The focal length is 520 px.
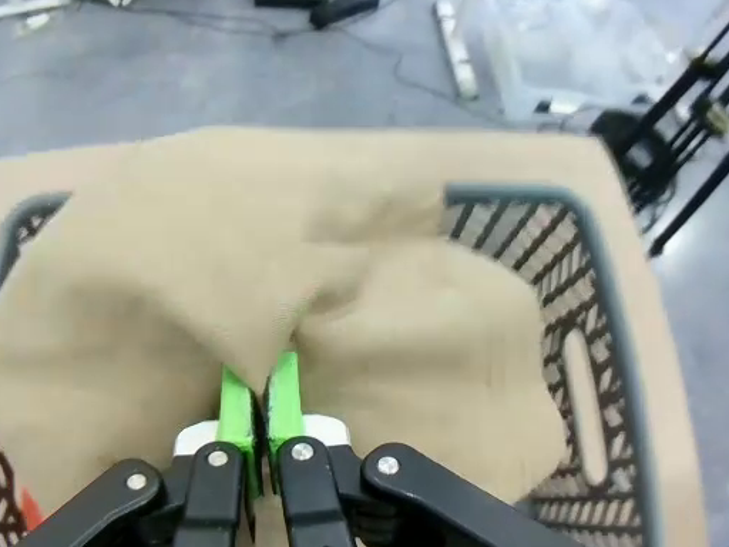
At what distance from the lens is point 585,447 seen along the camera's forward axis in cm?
24.4

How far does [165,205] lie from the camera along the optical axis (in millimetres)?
139

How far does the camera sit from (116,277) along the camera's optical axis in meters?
0.126

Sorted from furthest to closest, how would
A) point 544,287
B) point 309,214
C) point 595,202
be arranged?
point 595,202 → point 544,287 → point 309,214

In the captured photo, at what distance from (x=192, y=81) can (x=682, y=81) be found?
1.364 m

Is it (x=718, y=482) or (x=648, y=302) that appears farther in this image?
(x=718, y=482)

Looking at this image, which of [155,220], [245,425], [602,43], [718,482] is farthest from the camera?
[602,43]

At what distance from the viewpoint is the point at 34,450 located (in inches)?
5.06

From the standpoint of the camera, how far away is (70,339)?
0.131 m

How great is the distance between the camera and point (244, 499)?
9.6cm

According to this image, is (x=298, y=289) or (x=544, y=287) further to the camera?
(x=544, y=287)

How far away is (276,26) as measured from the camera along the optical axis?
1.616m

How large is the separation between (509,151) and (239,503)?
0.387 meters

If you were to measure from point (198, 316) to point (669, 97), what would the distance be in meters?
1.226

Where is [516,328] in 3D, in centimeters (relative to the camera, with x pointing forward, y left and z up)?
(17.7, -5.3, -1.9)

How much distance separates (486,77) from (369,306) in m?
1.664

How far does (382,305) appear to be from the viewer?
0.519 feet

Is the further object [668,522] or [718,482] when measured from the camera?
[718,482]

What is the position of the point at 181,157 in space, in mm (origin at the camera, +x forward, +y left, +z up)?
(150, 57, 36)

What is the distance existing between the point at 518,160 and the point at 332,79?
4.125 ft

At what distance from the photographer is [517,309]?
0.180 metres

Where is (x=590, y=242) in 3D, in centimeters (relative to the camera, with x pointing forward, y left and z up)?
(24.5, -11.4, 1.5)

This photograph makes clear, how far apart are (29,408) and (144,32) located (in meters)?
1.805
